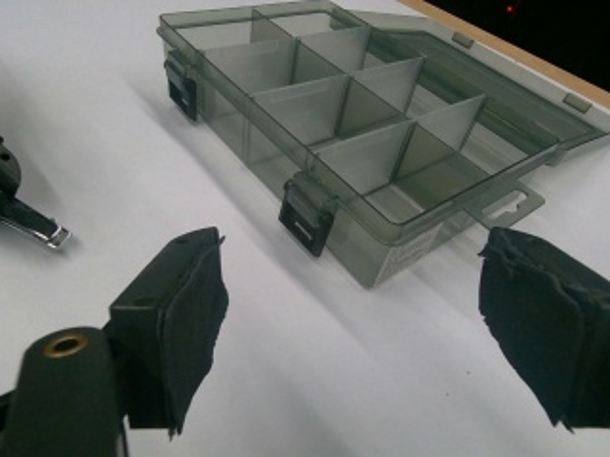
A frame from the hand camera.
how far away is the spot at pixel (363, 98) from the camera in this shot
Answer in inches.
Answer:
9 inches
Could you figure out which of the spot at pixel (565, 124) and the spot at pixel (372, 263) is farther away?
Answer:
the spot at pixel (565, 124)
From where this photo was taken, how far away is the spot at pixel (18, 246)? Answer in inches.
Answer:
7 inches
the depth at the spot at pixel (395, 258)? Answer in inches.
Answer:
7 inches
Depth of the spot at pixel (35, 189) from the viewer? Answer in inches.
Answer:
8 inches
